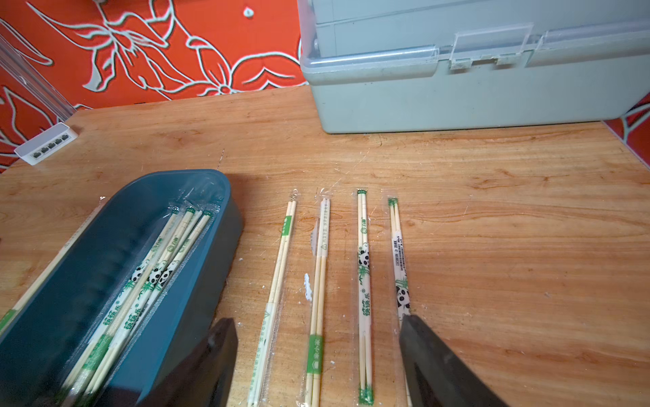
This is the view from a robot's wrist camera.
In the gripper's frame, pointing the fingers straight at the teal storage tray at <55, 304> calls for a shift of 264 millimetres left and 102 millimetres down.
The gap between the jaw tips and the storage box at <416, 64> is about 282 millimetres.
